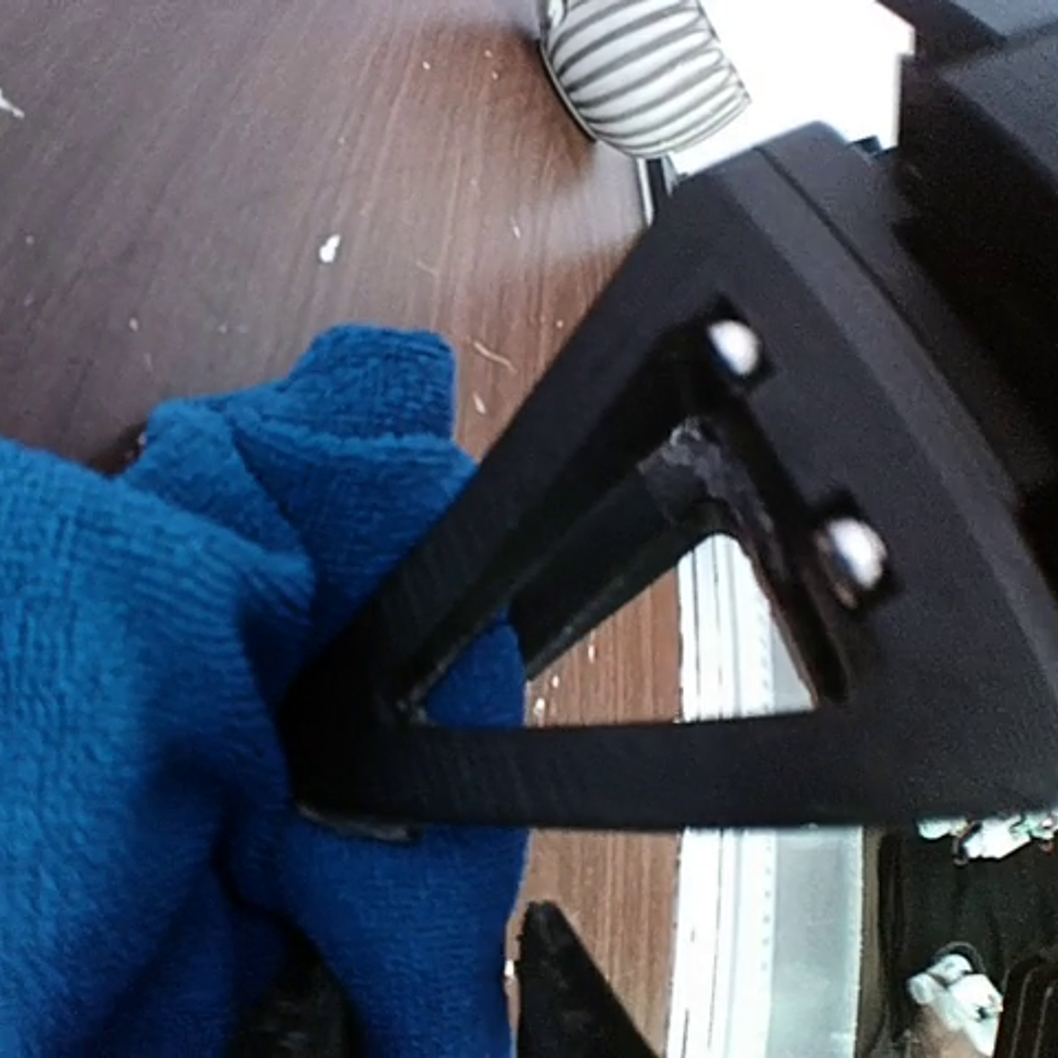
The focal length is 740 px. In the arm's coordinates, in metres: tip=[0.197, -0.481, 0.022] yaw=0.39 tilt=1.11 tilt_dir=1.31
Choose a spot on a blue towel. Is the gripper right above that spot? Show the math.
Blue towel: pixel (3, 827)
Going straight down, the gripper lands at: (343, 922)
Offset right in the picture ≈ -0.057 m
Offset up in the picture ≈ 0.013 m
Picture right, in the arm's axes = (cos(yaw), sin(yaw)) = (cos(0.39), sin(0.39)) = (0.925, 0.380)
Picture up, in the arm's axes = (-sin(yaw), cos(yaw)) = (-0.380, 0.925)
Move = offset right * picture right + offset up * picture up = -0.057 * (0.925, 0.380) + 0.013 * (-0.380, 0.925) = (-0.058, -0.010) m
Target = tip + move = (0.197, -0.481) + (-0.058, -0.010) = (0.139, -0.491) m
Distance to move = sqrt((-0.058)^2 + (-0.010)^2) = 0.059 m
Lined up (within 0.02 m)? 0.059 >= 0.02, so no
